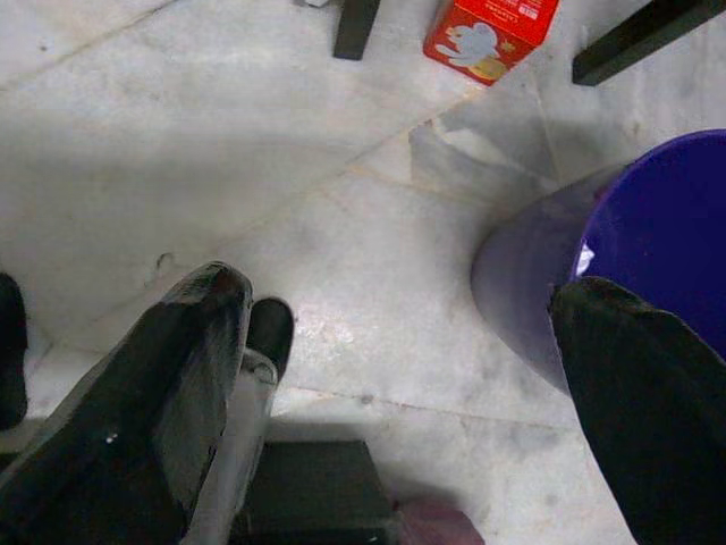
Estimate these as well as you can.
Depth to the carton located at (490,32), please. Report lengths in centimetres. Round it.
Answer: 53 cm
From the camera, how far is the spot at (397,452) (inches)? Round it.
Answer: 25 in
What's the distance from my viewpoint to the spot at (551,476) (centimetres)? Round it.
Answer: 67 cm
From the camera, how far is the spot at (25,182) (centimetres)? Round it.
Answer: 55 cm
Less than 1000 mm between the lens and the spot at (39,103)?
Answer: yes
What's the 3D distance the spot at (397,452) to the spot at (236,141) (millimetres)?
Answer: 478 mm
